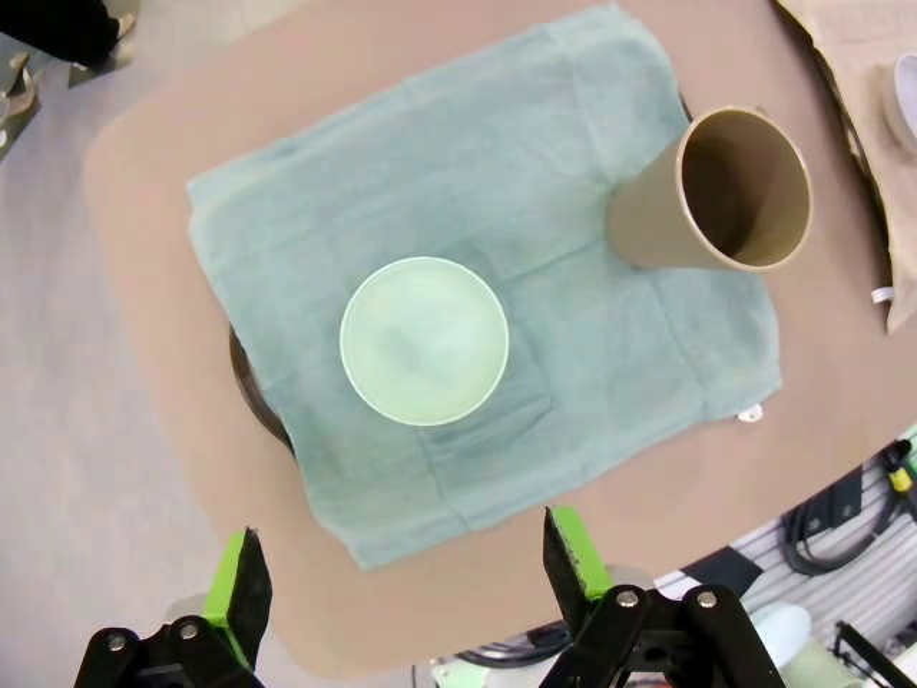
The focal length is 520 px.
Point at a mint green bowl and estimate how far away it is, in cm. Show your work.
Pixel: (423, 338)
Edge pixels: (340, 341), (509, 341)
Size in pixels = 509 - 340 = 169 px
Physical size ≈ 11.6 cm
Depth = focal length * physical size / size in pixels = 520 * 11.6 / 169 = 35.7 cm
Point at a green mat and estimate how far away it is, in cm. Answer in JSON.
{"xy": [575, 215], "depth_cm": 38.1}
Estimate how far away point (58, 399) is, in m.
1.36
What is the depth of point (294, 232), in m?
0.39
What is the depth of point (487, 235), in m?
0.39
